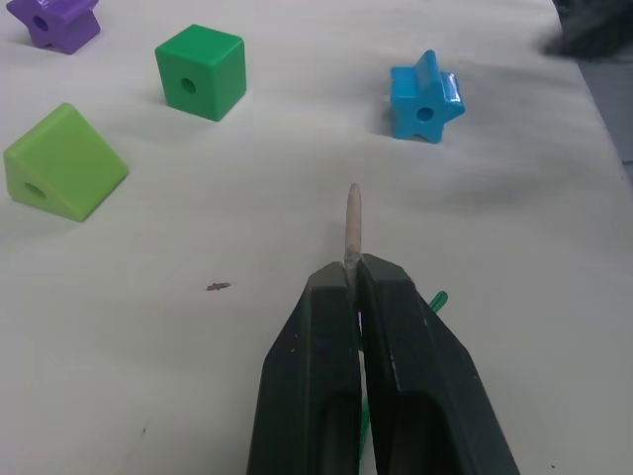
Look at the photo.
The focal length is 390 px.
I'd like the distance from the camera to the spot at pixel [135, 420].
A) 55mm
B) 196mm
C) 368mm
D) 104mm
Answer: D
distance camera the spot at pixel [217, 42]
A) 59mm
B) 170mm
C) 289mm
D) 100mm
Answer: B
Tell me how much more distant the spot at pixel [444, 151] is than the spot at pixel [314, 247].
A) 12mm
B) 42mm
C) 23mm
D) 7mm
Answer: B
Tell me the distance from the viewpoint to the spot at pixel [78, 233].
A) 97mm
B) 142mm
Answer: B
